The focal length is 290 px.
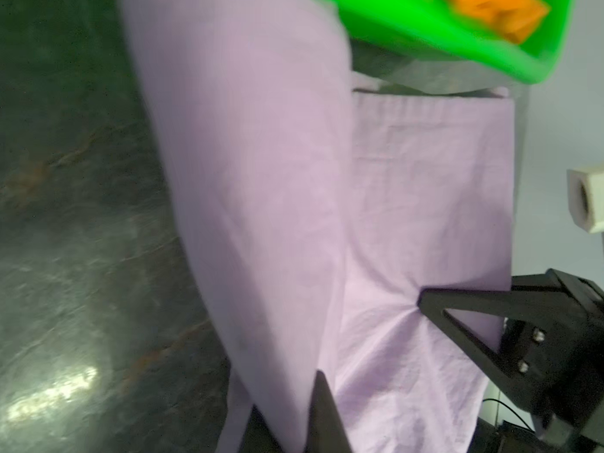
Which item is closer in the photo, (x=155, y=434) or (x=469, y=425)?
(x=155, y=434)

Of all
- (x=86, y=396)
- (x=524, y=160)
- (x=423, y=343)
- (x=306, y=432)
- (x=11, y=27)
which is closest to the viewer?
(x=306, y=432)

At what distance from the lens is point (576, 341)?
5.99 inches

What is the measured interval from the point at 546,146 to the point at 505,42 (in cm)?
50.2

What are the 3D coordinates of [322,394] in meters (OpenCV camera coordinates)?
(0.005, 0.037, 0.069)

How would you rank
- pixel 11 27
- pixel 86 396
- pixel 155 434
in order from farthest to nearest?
pixel 155 434 → pixel 86 396 → pixel 11 27

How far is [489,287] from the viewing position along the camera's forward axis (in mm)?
179

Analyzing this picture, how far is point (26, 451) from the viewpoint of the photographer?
0.406ft

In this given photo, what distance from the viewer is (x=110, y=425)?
5.76 inches

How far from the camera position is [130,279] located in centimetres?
14.3

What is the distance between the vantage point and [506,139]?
0.562 ft

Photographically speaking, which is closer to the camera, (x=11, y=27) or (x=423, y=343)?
(x=11, y=27)

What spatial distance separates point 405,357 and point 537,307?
0.074 meters

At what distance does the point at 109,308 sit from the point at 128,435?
0.070 m

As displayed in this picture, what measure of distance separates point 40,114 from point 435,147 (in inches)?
7.45

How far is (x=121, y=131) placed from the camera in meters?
0.130

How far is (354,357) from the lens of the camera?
0.184m

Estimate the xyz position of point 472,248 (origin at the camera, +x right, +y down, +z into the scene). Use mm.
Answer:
(101, 12, 180)

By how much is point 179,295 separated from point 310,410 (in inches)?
4.66

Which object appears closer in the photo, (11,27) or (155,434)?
(11,27)

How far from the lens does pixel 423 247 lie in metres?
0.180

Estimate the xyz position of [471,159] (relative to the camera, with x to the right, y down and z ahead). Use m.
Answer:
(0.096, -0.035, 0.171)

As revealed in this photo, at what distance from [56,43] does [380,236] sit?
175 mm
